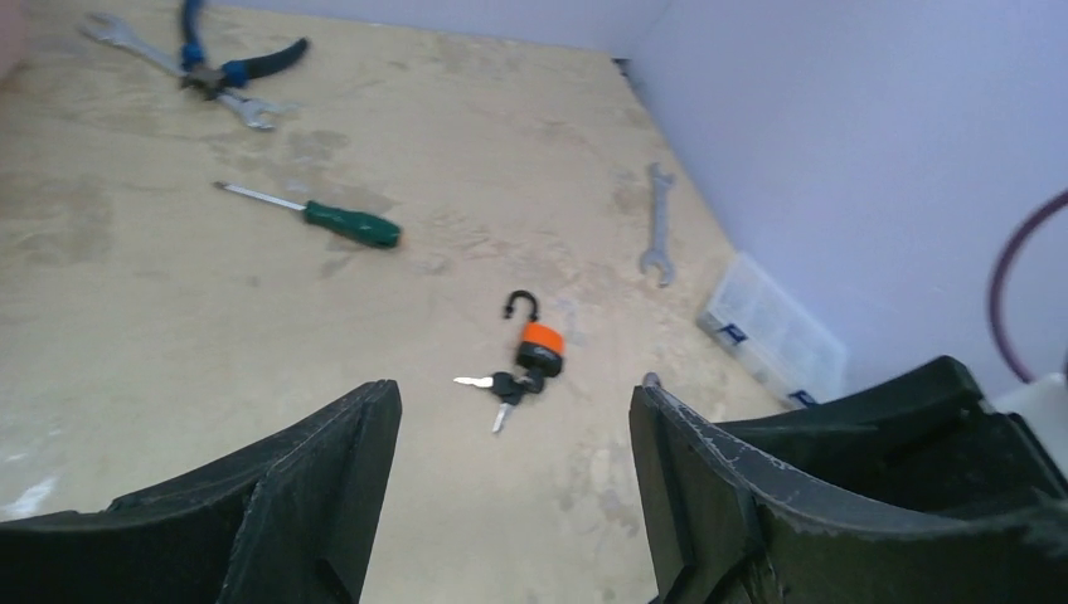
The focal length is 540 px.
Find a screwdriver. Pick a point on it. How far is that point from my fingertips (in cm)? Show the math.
Where the fingertips would meet: at (513, 395), depth ~ 14.8 cm
Screwdriver: at (362, 227), depth ~ 48.3 cm
Ahead = object depth - fingertip depth = 48.3 - 14.8 = 33.5 cm
Right of the fingertips ~ -15.3 cm
Down from the fingertips ~ -9.5 cm
Total distance = sqrt(ahead**2 + right**2 + down**2) = sqrt(33.5**2 + (-15.3)**2 + (-9.5)**2) = 38.0 cm
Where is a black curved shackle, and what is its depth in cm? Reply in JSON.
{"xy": [524, 295], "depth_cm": 56.0}
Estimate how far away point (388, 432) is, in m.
0.139
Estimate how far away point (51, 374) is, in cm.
34.4
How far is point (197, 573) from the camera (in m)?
0.060
